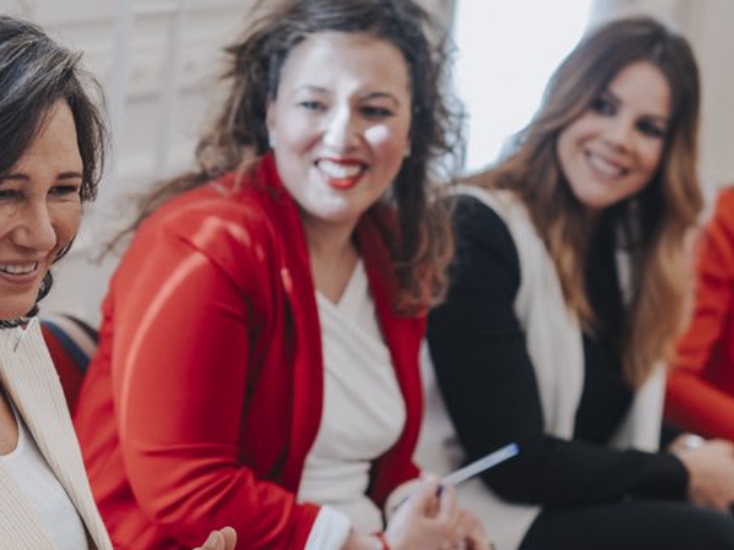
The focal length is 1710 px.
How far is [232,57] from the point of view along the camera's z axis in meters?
2.42

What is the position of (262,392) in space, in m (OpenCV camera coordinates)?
(-0.13, 0.15, 2.19)

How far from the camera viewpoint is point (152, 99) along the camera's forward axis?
332cm

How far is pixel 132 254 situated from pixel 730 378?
1349 millimetres

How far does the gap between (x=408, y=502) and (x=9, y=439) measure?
67 cm

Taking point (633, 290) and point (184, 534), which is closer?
point (184, 534)

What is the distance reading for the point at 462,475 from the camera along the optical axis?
2427mm

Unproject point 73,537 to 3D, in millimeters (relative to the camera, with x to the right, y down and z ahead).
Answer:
(-297, 266, 1722)

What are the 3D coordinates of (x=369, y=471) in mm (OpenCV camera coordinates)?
(4, 277, 2406)

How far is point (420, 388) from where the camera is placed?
2.41 meters

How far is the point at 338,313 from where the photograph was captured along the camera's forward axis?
2.33 metres

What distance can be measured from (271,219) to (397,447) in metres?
0.39

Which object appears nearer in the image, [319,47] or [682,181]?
[319,47]

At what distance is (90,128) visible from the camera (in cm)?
170

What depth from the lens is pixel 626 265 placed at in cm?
286

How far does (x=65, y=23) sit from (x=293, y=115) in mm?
782

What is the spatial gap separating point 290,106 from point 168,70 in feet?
3.25

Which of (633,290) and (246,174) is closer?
(246,174)

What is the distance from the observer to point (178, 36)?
3.28m

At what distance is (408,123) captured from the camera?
94.2 inches

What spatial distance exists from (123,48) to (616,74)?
0.83 m
